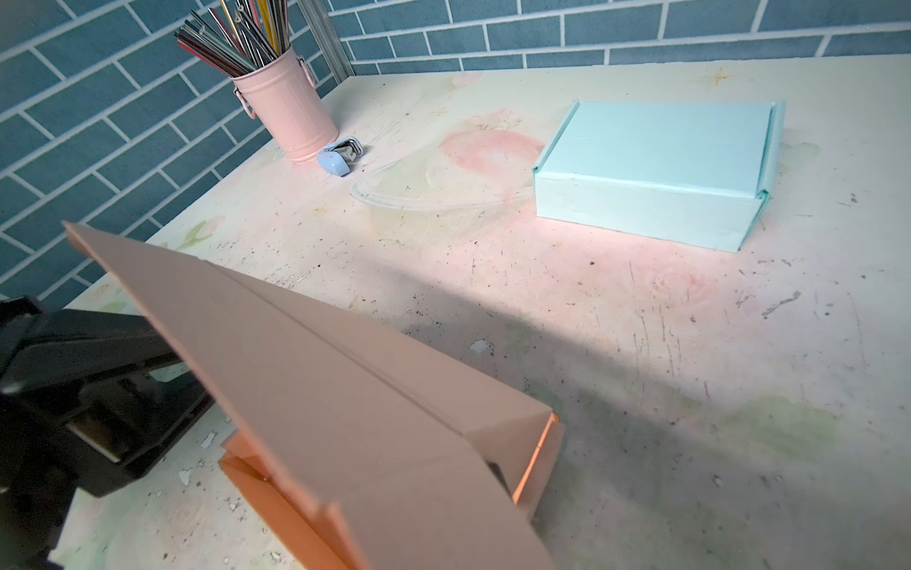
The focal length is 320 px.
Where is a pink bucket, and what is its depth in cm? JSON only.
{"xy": [276, 91], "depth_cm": 43.1}
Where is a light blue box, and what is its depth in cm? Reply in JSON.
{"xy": [665, 171], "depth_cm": 22.7}
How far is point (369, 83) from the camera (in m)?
0.620
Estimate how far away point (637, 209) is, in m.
0.240
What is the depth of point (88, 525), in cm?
23.9
